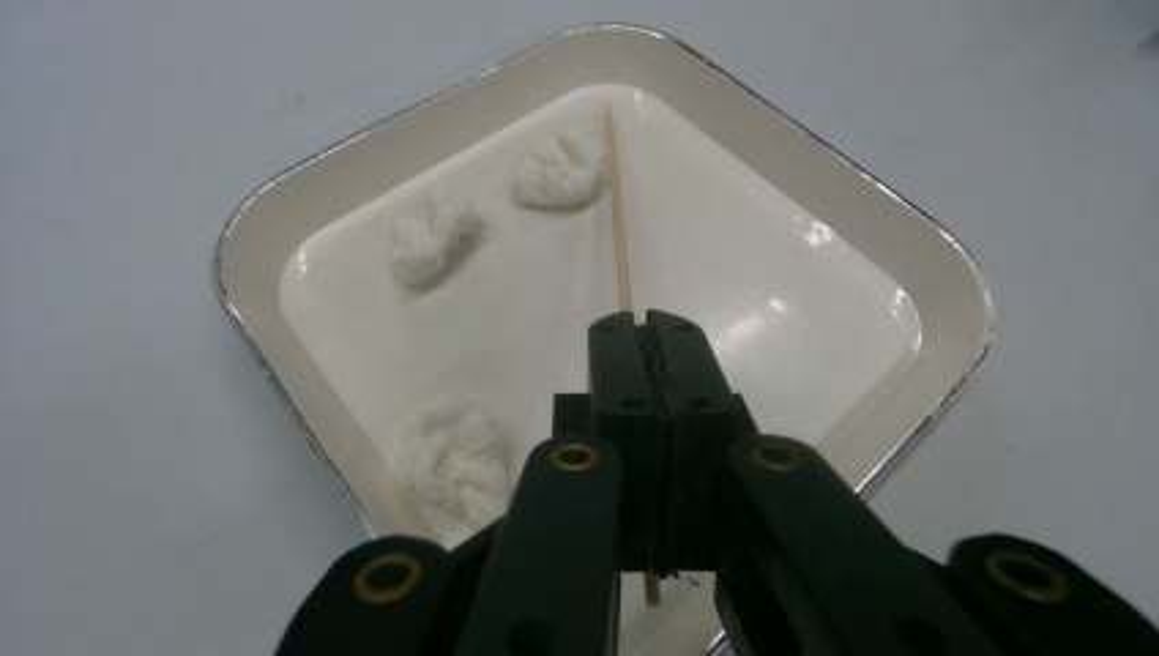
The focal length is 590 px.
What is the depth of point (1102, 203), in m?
0.181
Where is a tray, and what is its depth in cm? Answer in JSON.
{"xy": [826, 282], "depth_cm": 16.1}
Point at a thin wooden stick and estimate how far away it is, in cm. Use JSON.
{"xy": [610, 127], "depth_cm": 18.8}
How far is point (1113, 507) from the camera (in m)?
0.135
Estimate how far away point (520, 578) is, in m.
0.054
